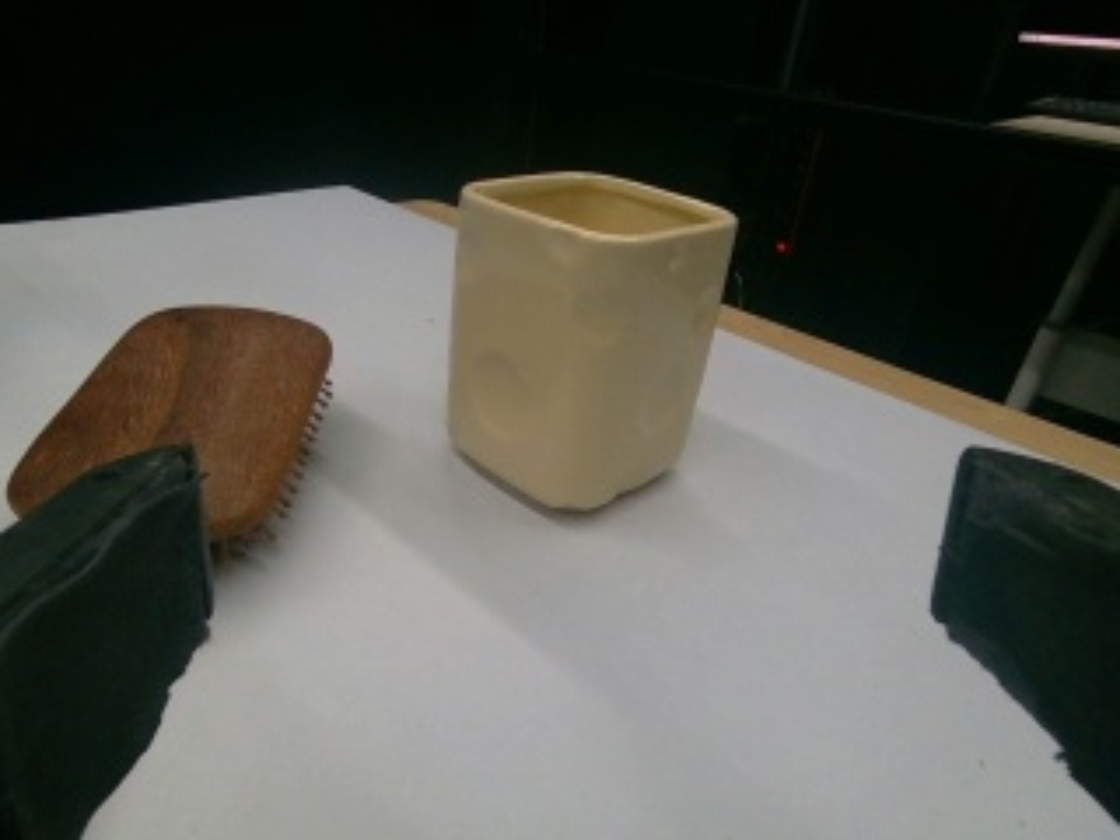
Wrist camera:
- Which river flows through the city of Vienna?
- The Danube flows through Vienna.
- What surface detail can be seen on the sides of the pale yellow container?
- The sides of the container have shallow, rounded dimples.
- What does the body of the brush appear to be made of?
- The body of the brush appears to be made of brown wood.
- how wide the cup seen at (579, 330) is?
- 9.6 centimeters.
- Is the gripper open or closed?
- The gripper is open, with its two fingers spread well apart.
